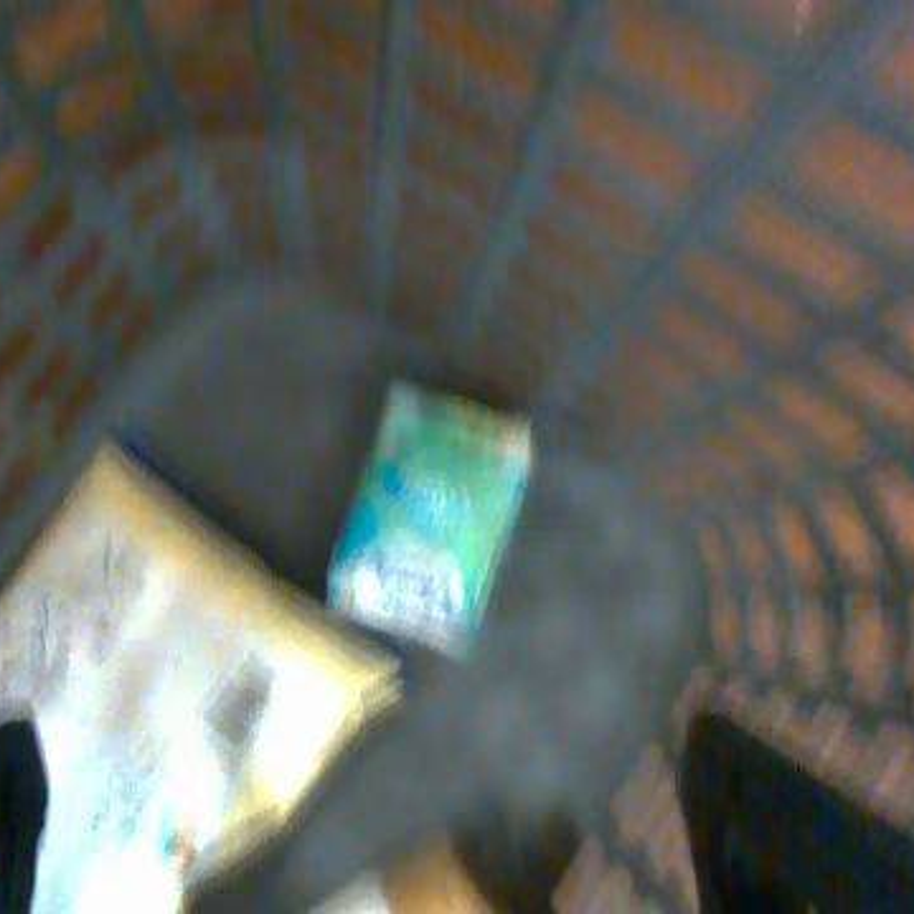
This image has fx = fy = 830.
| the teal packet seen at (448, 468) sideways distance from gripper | 1.1 in right |
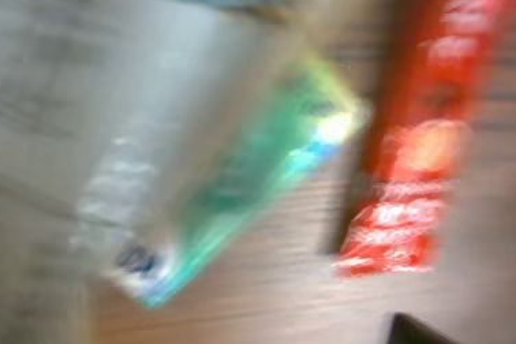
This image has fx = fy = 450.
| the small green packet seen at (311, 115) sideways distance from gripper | 1.3 in right |
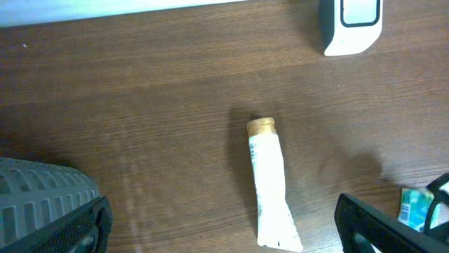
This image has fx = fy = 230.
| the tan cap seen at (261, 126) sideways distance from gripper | 2.3 in right |
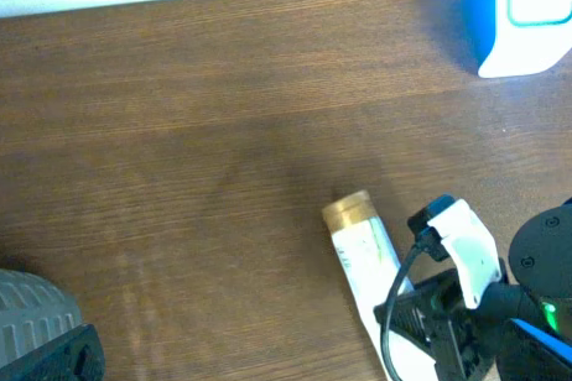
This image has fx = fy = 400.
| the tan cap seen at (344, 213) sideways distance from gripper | 1.5 in right |
